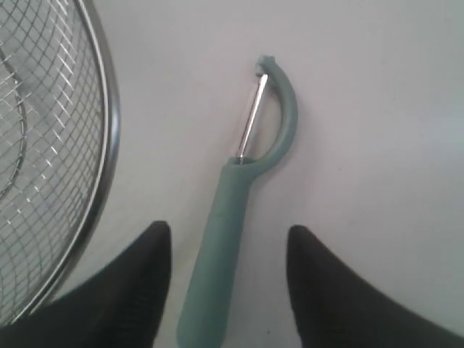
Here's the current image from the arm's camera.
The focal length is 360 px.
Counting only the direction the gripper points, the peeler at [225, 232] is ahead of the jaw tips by 0.050 meters.
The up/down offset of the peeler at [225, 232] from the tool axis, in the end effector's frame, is 0.024 meters down.
